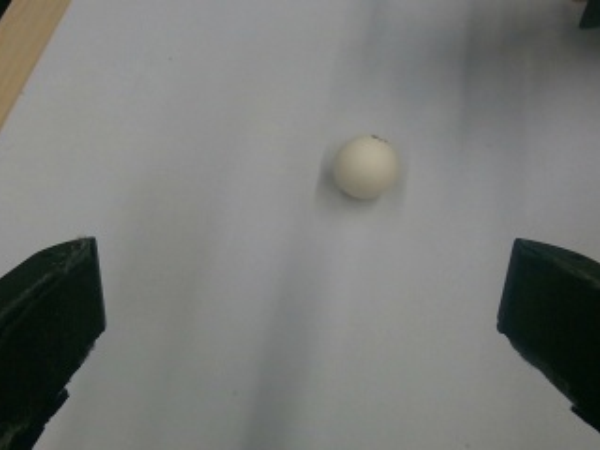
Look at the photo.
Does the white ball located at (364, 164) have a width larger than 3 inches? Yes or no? No.
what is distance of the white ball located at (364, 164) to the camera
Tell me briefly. Looks like 9.4 inches.
